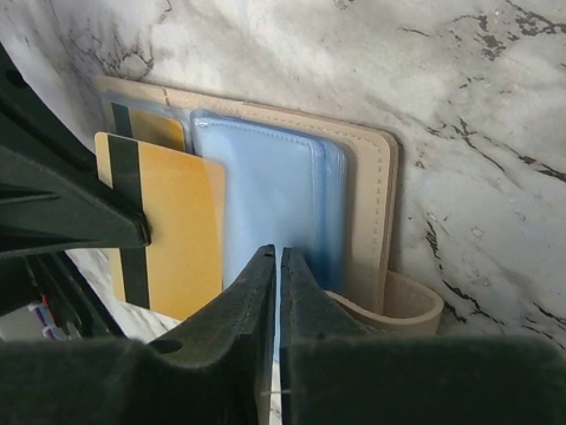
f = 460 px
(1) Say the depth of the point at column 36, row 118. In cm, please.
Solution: 18.3
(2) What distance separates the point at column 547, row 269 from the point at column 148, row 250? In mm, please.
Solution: 150
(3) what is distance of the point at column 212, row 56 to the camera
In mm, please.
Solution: 157
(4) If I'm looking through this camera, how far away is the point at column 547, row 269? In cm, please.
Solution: 10.0
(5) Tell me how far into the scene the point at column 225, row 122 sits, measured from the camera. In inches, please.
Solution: 6.1
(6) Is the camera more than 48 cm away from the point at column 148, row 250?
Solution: no
